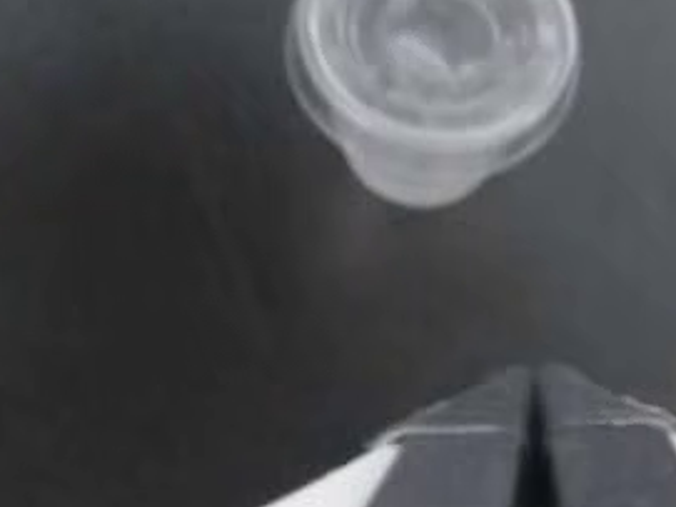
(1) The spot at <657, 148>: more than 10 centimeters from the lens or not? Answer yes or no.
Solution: Yes
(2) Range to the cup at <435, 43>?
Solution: About 25.3 centimeters
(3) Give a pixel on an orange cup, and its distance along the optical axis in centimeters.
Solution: No orange cup in view
